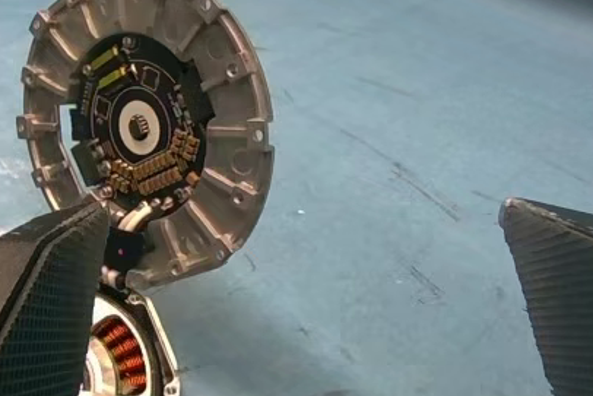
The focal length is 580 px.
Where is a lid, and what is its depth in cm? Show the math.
Location: (151, 66)
Opposite edges: (48, 12), (252, 227)
Span in the image = √((252 − 48)² + (227 − 12)²) = 296 px
Physical span ≈ 8.5 cm
Distance from the camera = focal length × physical span / span in the image = 580 × 8.5 / 296 = 16.7 cm
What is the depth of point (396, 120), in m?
0.309
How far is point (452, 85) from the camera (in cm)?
34.0
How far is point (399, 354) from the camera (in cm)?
19.2
